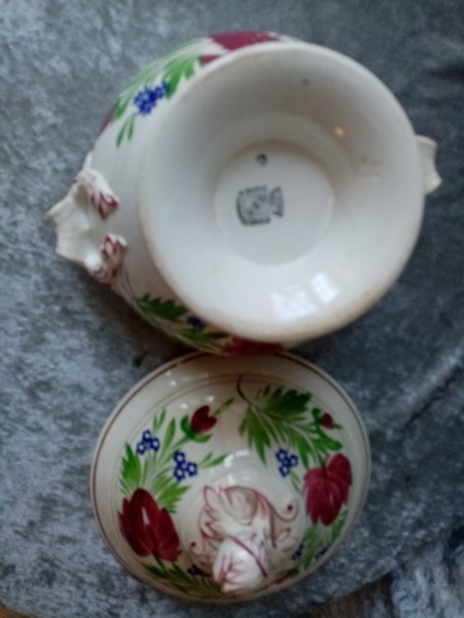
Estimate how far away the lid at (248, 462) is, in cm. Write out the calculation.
Edge pixels: (91, 478), (370, 478)
Real span ~ 20.8 cm
Span in pixels = 370 - 91 = 279 px
Focal length ~ 460 px
Distance from the camera = focal length * real span / span in pixels = 460 * 20.8 / 279 = 34.3 cm
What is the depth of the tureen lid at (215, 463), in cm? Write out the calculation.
Edge pixels: (91, 473), (370, 473)
Real span ~ 20.8 cm
Span in pixels = 370 - 91 = 279 px
Distance from the camera = focal length * real span / span in pixels = 460 * 20.8 / 279 = 34.3 cm
